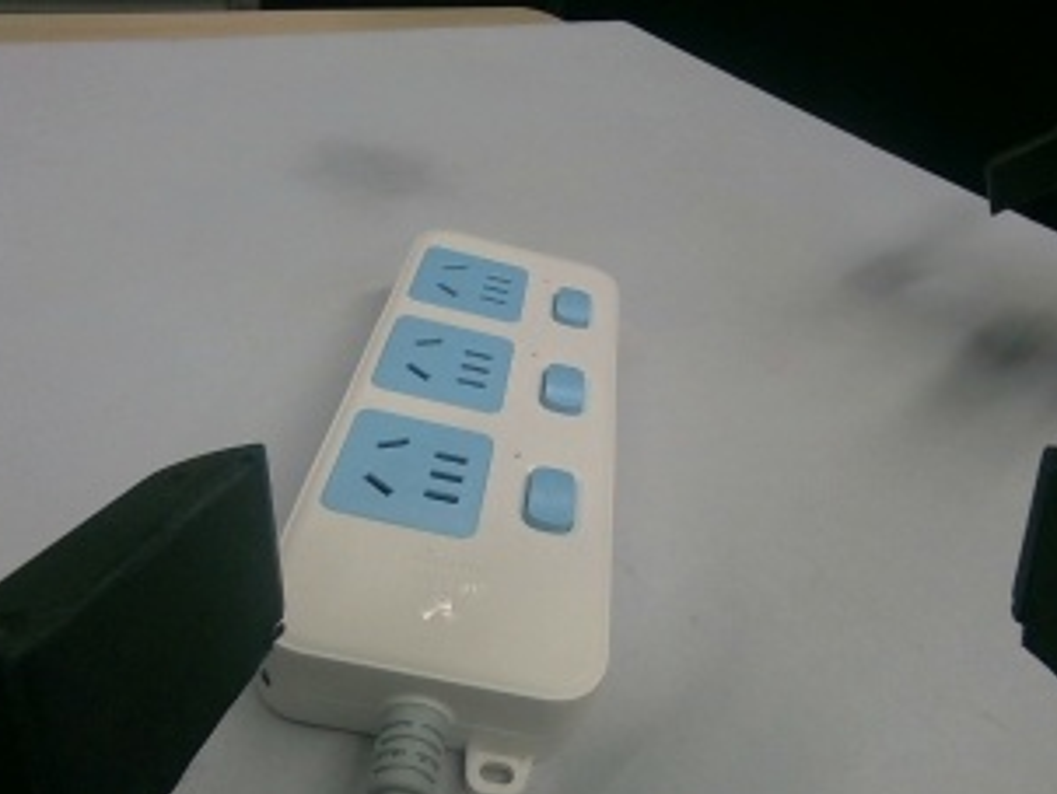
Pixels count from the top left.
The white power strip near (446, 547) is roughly 7.4 cm across.
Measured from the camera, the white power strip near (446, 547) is 16.5 cm away.
